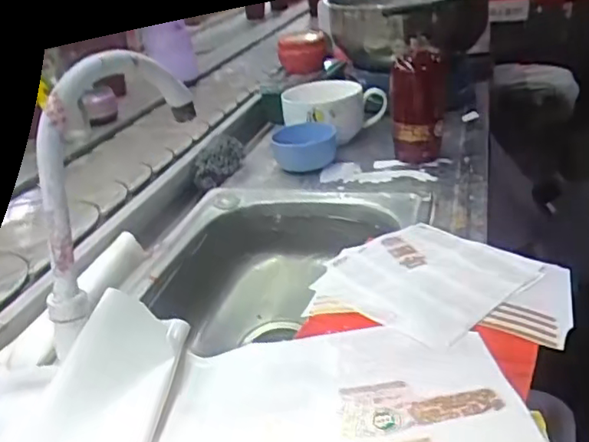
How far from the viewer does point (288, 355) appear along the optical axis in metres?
0.550

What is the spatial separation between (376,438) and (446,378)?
91mm

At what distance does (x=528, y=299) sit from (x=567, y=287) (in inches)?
1.88

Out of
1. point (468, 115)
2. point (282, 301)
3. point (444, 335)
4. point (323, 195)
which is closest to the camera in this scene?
point (444, 335)

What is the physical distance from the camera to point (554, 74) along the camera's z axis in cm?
257.9

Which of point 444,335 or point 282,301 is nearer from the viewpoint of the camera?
point 444,335

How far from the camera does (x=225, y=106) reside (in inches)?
49.36

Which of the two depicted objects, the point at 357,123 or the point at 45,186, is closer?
the point at 45,186

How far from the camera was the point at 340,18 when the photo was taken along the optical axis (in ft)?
3.523

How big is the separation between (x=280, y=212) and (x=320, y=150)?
15.1 centimetres

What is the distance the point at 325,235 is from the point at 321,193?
6.4cm

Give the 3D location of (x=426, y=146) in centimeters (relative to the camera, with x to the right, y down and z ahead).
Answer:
(21.0, -11.9, 92.9)

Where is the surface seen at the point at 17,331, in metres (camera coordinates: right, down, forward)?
(-0.270, 0.107, 0.567)

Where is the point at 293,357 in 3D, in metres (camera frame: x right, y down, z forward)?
(-0.001, 0.128, 0.548)

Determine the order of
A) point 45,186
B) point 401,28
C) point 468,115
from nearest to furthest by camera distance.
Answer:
point 45,186
point 401,28
point 468,115

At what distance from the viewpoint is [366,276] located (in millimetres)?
651

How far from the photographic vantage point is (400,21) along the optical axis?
96.6cm

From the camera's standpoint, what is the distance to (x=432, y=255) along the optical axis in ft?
2.189

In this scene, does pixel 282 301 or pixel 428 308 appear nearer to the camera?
pixel 428 308

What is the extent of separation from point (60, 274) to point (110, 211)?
0.334 m

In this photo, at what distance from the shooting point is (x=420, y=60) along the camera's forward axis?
825 millimetres

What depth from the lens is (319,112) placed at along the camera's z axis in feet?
3.254

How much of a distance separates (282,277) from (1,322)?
0.338 m
